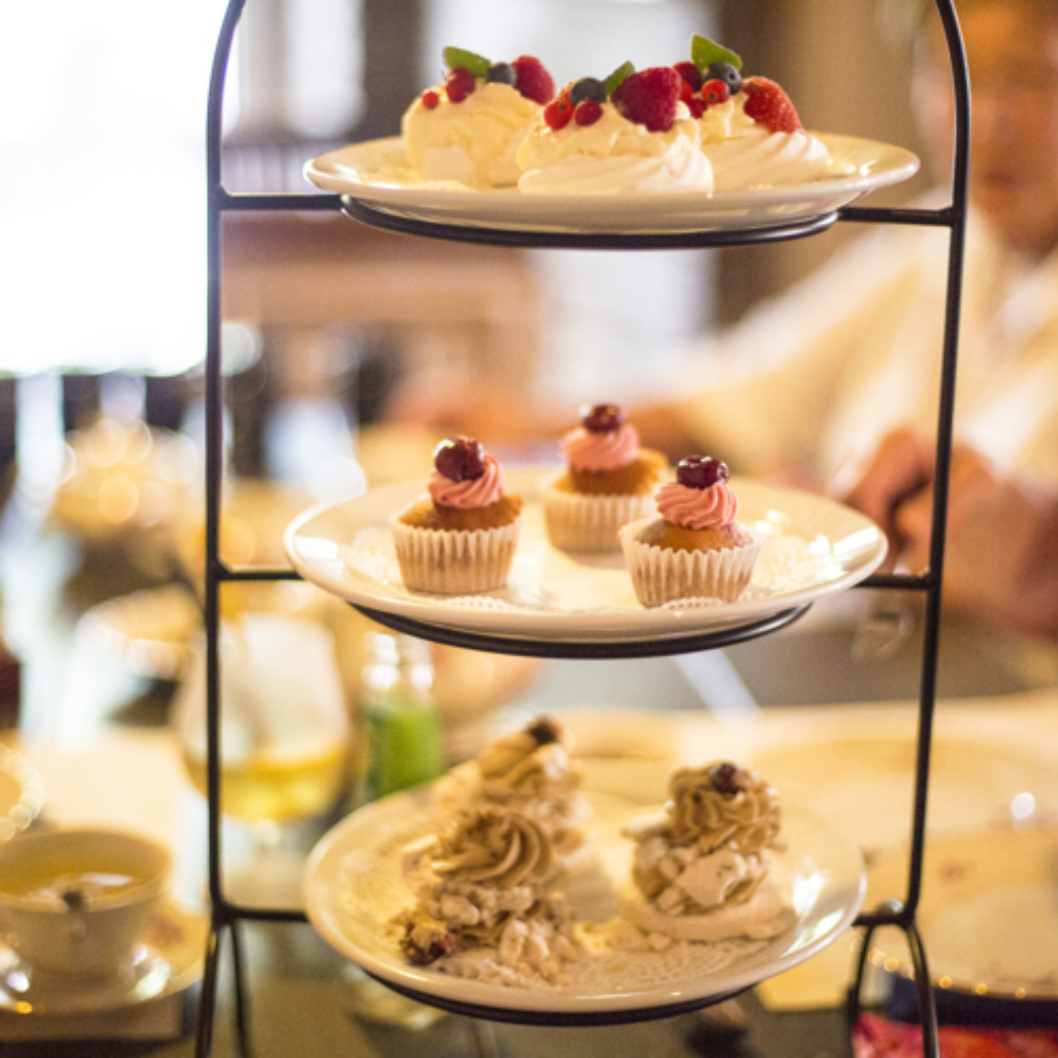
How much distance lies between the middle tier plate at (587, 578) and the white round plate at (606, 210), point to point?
17.3 cm
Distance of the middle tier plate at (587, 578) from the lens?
78.9 cm
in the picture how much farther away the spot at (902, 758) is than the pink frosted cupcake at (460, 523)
34.0 cm
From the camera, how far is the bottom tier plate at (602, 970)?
74.2 cm
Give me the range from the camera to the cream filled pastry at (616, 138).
71.1 cm
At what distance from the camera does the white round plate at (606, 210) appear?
66.8 cm
